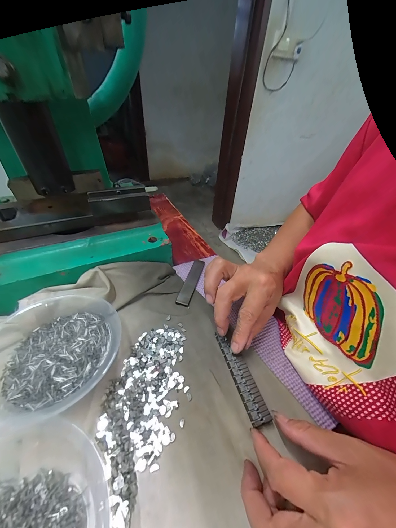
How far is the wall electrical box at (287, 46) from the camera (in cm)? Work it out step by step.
Endpoints: (272, 44), (301, 49)
Physical span ≈ 14.1 cm
Span in the image = √((301 - 272)² + (49 - 44)²) = 29 px
Focal length ≈ 200 px
Depth = focal length · physical span / span in the image = 200 · 14.1 / 29 = 97.2 cm
